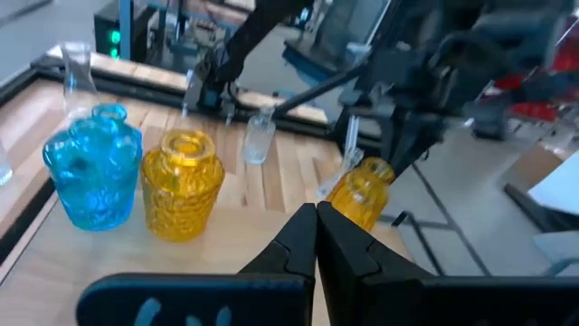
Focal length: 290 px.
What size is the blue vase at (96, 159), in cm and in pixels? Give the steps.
Real span ≈ 10.3 cm
Opposite edges: (76, 119), (126, 218)
Apparent span = sqrt((126 - 76)^2 + (218 - 119)^2) = 111 px
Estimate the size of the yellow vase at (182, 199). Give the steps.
Real span ≈ 10.9 cm
Opposite edges: (182, 130), (182, 241)
Apparent span = 241 - 130 = 111 px
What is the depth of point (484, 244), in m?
2.157
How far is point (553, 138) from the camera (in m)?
4.286
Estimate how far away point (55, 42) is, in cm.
242.1
